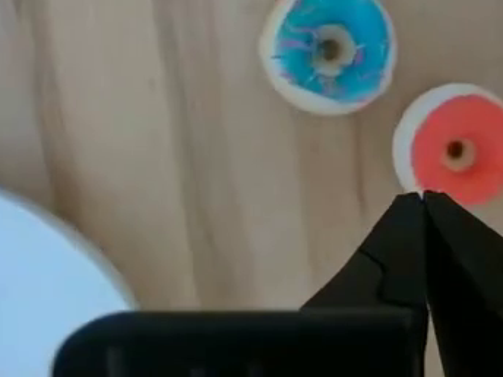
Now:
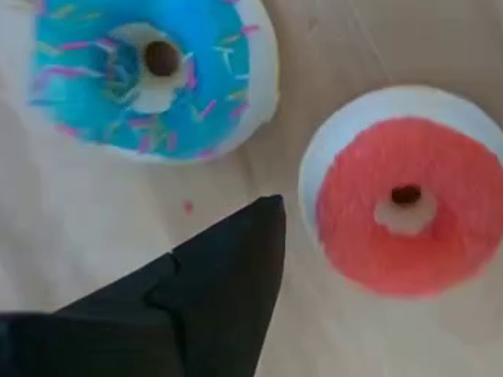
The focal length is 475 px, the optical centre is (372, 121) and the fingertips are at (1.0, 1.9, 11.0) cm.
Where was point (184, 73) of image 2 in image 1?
[351, 57]
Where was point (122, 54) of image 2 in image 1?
[315, 42]
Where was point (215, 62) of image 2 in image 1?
[376, 51]
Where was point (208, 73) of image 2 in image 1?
[370, 56]
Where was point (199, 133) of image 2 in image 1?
[359, 87]
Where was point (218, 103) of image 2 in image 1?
[372, 73]
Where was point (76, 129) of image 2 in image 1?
[290, 76]
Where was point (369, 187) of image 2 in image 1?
[443, 137]
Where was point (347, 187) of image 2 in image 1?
[430, 136]
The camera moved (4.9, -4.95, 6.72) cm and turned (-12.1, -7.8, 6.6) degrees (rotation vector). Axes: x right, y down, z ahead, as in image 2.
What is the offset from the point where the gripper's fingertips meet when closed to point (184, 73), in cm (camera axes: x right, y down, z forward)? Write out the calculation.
Same point in image 1: (351, 57)
Lens distortion: small
Corrected for the turn = (351, 57) rotated by (12.1, 7.8, -6.6) degrees = (403, -51)
Shift in x = 403 - 184 = 219 px
Pixels from centre = 403 - 372 = 31 px
Depth = (focal length × move right - pixels from centre × move ahead) / shift = (475 × 4.9 - 31 × 6.72) / 219 = (2327.5 - 208.32) / 219 = 2119.18 / 219 = 9.7 cm
Right of the camera = (x - centre x) × depth / focal length = (184 - 372) × 9.7 / 475 = -3.8 cm
Down from the camera = (y - centre y) × depth / focal length = (73 - 121) × 9.7 / 475 = -1.0 cm
Offset = (right, down, depth) - fingertips = (-3.8, -1.0, 9.7) - (1.0, 1.9, 11.0) = (-4.8, -2.9, -1.3) cm
Between the fingers? no
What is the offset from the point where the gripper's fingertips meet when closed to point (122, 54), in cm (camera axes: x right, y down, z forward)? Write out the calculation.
Same point in image 1: (315, 42)
Lens distortion: small
Corrected for the turn = (315, 42) rotated by (12.1, 7.8, -6.6) degrees = (363, -61)
Shift in x = 363 - 122 = 241 px
Pixels from centre = 363 - 372 = -9 px
Depth = (focal length × move right - pixels from centre × move ahead) / shift = (475 × 4.9 - (-9) × 6.72) / 241 = (2327.5 - (-60.48)) / 241 = 2387.98 / 241 = 9.9 cm
Right of the camera = (x - centre x) × depth / focal length = (122 - 372) × 9.9 / 475 = -5.2 cm
Down from the camera = (y - centre y) × depth / focal length = (54 - 121) × 9.9 / 475 = -1.4 cm
Offset = (right, down, depth) - fingertips = (-5.2, -1.4, 9.9) - (1.0, 1.9, 11.0) = (-6.2, -3.3, -1.1) cm
Between the fingers? no
